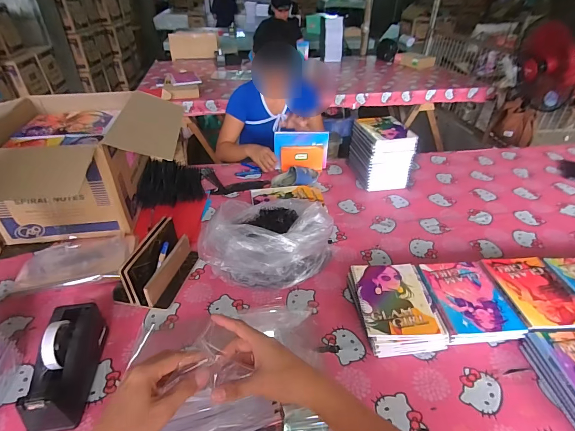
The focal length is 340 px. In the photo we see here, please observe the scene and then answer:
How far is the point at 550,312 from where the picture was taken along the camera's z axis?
72.3 centimetres

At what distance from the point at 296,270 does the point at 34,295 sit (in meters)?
0.623

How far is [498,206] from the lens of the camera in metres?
1.147

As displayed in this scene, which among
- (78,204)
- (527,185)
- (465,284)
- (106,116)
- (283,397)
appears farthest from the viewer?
(527,185)

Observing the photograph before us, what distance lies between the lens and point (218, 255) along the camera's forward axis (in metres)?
0.749

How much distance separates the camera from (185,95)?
2191 millimetres

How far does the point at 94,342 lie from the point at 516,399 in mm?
799

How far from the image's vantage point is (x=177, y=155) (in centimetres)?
261.0

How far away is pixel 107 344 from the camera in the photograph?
70.4 centimetres

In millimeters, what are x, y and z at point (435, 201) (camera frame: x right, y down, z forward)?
(515, -50, 1169)

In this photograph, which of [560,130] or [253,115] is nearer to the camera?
[253,115]

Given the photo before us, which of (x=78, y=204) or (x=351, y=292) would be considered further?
(x=78, y=204)

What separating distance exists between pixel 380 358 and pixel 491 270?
0.375 metres

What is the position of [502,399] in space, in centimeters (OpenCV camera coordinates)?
(39.9, 34.1, 62.2)

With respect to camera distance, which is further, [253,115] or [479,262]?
[253,115]

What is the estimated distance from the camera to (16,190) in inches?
33.22

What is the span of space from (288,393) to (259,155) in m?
1.042

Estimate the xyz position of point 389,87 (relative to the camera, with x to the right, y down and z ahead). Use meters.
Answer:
(0.773, -0.966, 2.538)

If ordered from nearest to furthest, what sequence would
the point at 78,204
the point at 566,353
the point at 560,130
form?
the point at 566,353 → the point at 78,204 → the point at 560,130

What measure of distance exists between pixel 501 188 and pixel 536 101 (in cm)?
130.5

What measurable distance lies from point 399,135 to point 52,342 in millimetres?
1120

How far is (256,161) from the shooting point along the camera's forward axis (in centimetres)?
133.8

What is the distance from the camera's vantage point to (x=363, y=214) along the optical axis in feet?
3.639
